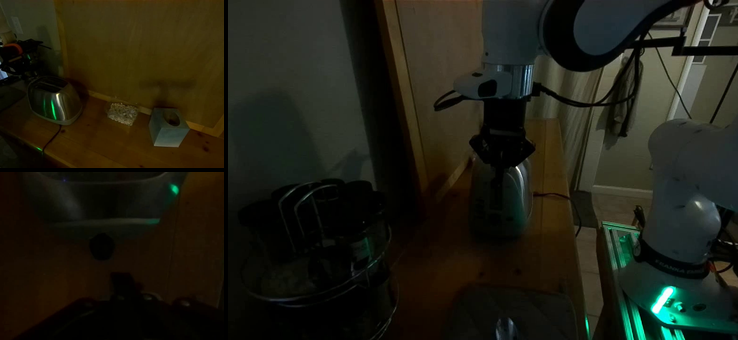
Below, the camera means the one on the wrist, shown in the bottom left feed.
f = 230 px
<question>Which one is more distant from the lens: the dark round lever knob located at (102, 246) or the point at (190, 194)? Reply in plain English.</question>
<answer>Given the dark round lever knob located at (102, 246) and the point at (190, 194), the farther one from the lens is the point at (190, 194).</answer>
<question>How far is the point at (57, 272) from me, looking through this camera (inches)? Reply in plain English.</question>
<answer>The camera sees the point at (57, 272) at a depth of 13.6 in.</answer>
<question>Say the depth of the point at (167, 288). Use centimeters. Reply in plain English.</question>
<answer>Relative to the camera, the point at (167, 288) sits at a depth of 36.8 cm.</answer>
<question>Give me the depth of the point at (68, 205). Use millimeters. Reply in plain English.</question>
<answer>From the viewpoint of this photo, the point at (68, 205) is 154 mm away.</answer>
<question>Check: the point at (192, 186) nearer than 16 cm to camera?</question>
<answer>No</answer>
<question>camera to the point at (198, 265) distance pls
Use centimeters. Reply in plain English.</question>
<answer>In this image, the depth of the point at (198, 265) is roughly 36.4 cm.</answer>
